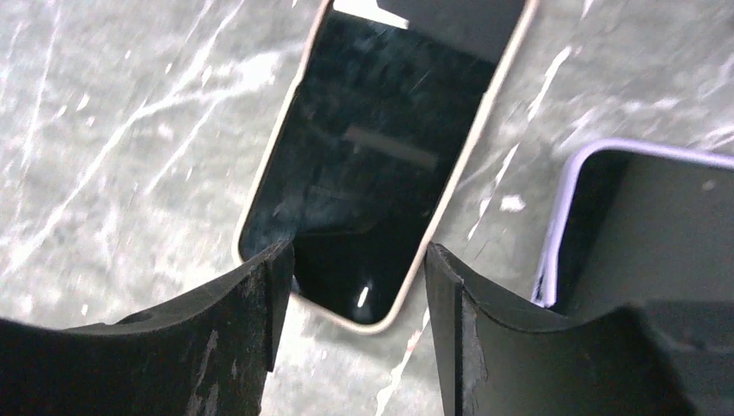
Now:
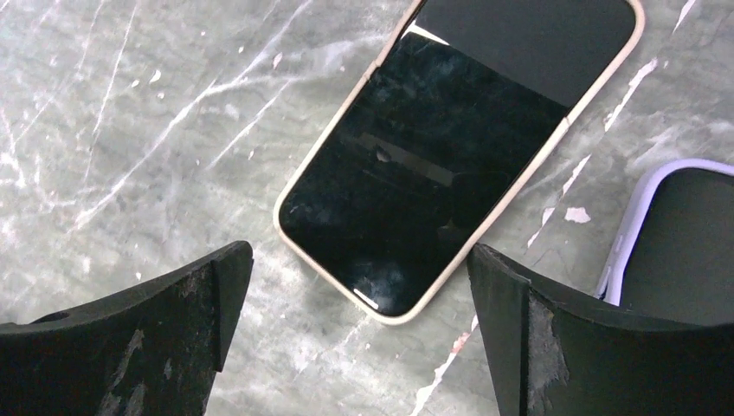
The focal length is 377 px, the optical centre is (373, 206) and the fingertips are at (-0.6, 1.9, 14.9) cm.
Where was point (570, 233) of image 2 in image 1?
[507, 222]
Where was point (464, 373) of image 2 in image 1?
[421, 371]
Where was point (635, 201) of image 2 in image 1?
[563, 184]
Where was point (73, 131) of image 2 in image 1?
[0, 167]
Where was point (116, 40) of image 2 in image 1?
[36, 68]
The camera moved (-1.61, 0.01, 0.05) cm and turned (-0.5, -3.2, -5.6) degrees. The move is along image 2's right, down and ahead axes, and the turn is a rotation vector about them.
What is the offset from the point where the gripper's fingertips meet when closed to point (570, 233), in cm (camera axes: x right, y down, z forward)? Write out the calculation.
Same point in image 1: (507, 222)
Lens distortion: small
With the camera's turn undone = (507, 222) rotated by (0.5, 3.2, 5.6) degrees = (529, 233)
Disparity in x = 529 - 570 = -41 px
Pixels from centre = 529 - 373 = 156 px
Depth = (focal length * move right - pixels from centre * move ahead) / disparity = (377 * (-1.61) - 156 * 0.05) / (-41) = (-606.97 - 7.8) / (-41) = -614.77 / (-41) = 15.0 cm
Right of the camera = (x - centre x) * depth / focal length = (570 - 373) * 15.0 / 377 = 7.8 cm
Down from the camera = (y - centre y) * depth / focal length = (233 - 206) * 15.0 / 377 = 1.1 cm
From the fingertips = (right, down, depth) - fingertips = (7.8, 1.1, 15.0) - (-0.6, 1.9, 14.9) = (8.4, -0.8, 0.1) cm
Between the fingers? no
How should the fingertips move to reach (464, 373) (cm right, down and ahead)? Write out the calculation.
Same point in image 1: (421, 371)
Lens distortion: small
With the camera's turn undone = (421, 371) rotated by (0.5, 3.2, 5.6) degrees = (426, 373)
Disparity in x = 426 - 464 = -38 px
Pixels from centre = 426 - 373 = 53 px
Depth = (focal length * move right - pixels from centre * move ahead) / disparity = (377 * (-1.61) - 53 * 0.05) / (-38) = (-606.97 - 2.65) / (-38) = -609.62 / (-38) = 16.0 cm
Right of the camera = (x - centre x) * depth / focal length = (464 - 373) * 16.0 / 377 = 3.9 cm
Down from the camera = (y - centre y) * depth / focal length = (373 - 206) * 16.0 / 377 = 7.1 cm
From the fingertips = (right, down, depth) - fingertips = (3.9, 7.1, 16.0) - (-0.6, 1.9, 14.9) = (4.5, 5.2, 1.1) cm
Between the fingers? no
